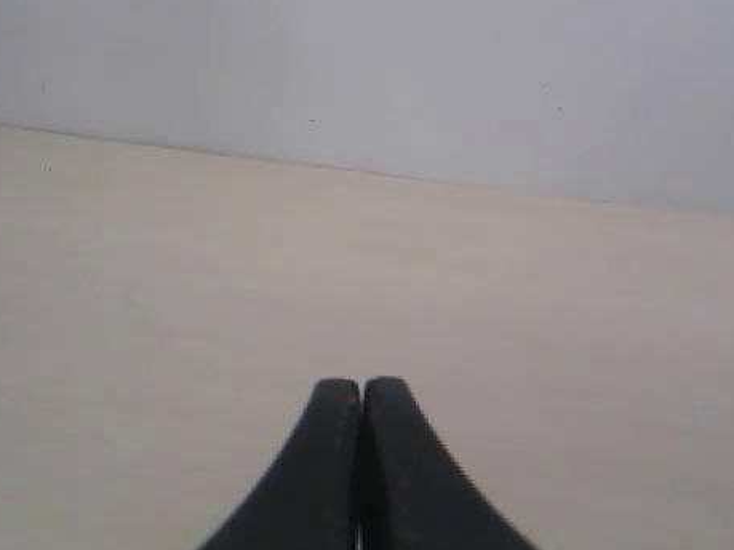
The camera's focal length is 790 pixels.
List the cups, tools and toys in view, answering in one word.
None
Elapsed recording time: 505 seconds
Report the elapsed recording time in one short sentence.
The elapsed recording time is 505 seconds.
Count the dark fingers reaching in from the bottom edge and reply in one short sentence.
There are two dark fingers.
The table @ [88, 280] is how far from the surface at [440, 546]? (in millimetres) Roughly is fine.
470 mm
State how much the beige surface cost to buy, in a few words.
Can't tell from the photo.
